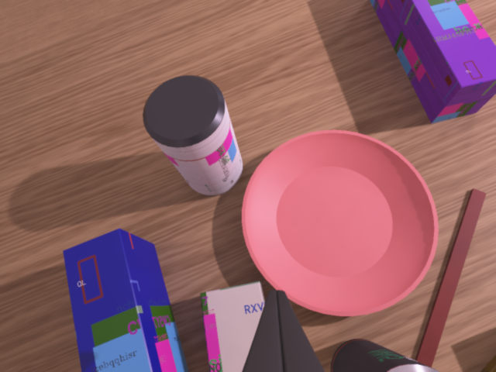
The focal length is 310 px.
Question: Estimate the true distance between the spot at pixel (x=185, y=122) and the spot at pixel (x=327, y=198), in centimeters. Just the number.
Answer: 16.8

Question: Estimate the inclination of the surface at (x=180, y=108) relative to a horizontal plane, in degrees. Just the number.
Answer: 0

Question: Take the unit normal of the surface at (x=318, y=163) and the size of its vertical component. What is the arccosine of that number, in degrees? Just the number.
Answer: 27

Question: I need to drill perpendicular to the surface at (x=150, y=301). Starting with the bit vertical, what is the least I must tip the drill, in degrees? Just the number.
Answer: 90

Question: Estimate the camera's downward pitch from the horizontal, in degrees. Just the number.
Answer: 69

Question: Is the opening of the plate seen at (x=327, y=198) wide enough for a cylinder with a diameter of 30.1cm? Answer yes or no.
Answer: no

